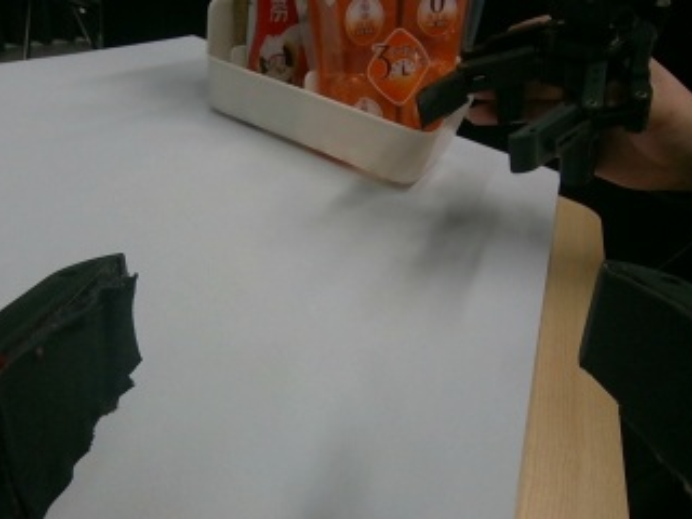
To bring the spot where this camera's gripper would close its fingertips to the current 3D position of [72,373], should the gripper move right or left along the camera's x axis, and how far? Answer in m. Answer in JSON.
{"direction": "left", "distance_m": 0.044}

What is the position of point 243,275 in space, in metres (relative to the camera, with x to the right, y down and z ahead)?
(-0.058, 0.009, 0.262)

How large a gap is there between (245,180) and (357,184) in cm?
9.4

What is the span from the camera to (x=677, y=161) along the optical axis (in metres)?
0.338

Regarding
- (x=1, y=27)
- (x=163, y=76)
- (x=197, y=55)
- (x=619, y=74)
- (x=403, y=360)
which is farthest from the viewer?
(x=1, y=27)

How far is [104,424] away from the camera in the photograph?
0.562ft

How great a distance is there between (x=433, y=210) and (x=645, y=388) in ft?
1.034

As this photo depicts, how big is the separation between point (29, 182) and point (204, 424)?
0.204 meters

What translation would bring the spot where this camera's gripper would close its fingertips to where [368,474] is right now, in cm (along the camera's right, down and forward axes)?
(0.7, 7.8, 7.3)

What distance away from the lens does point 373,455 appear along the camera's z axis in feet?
0.637

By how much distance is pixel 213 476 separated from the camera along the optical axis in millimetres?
168

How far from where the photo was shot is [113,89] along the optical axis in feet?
1.386

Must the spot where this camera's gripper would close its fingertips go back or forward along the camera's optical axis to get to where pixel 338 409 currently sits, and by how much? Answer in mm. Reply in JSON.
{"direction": "forward", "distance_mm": 94}

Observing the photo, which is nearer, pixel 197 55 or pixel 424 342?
pixel 424 342

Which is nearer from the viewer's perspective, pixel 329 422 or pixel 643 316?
pixel 643 316

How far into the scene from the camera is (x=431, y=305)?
286 millimetres

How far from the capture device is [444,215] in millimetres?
387

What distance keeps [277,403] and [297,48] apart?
317 millimetres

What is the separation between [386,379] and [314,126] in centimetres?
24.1

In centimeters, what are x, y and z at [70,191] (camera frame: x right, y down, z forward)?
(-17.3, -4.3, 28.2)

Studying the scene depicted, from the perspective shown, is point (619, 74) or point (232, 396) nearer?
point (232, 396)

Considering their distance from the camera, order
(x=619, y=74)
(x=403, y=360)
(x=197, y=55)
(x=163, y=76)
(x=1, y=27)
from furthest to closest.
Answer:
(x=1, y=27) → (x=197, y=55) → (x=163, y=76) → (x=619, y=74) → (x=403, y=360)

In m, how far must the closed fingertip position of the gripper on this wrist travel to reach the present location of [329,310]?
0.146

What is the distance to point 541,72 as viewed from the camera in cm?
31.0

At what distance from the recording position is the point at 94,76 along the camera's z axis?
43.5 cm

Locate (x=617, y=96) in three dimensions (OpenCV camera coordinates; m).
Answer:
(0.152, -0.092, 0.273)

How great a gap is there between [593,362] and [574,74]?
24.2cm
